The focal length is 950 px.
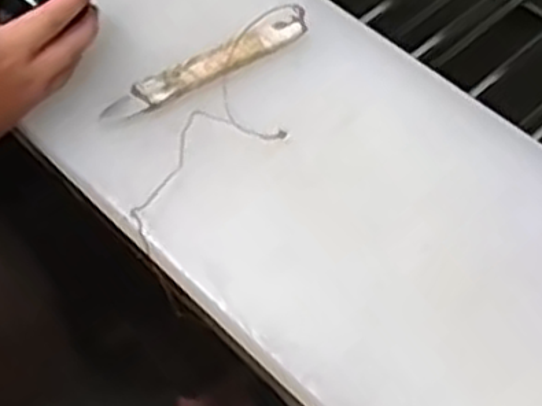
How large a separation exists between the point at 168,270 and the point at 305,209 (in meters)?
0.097

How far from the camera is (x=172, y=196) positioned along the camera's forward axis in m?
0.647

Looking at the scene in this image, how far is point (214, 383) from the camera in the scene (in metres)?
1.276

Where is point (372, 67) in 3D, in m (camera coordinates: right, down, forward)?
(0.074, -0.098, 0.680)

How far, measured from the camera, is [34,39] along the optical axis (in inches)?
26.05

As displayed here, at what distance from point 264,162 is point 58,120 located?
15.1cm

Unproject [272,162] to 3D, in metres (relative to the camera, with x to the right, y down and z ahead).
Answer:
(0.002, -0.028, 0.652)

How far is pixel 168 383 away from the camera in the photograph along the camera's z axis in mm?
1270

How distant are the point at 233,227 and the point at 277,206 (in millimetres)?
32

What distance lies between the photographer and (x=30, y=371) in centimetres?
76.4

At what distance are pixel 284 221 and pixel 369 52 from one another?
0.504ft

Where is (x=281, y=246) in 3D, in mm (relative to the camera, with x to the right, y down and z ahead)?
(8, 28, 613)

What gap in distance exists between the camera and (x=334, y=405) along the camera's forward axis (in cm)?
55.1

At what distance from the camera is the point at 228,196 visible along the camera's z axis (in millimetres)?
640

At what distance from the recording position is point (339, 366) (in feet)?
1.845

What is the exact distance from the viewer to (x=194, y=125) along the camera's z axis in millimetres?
664

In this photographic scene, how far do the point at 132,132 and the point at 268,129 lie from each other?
9.6 cm
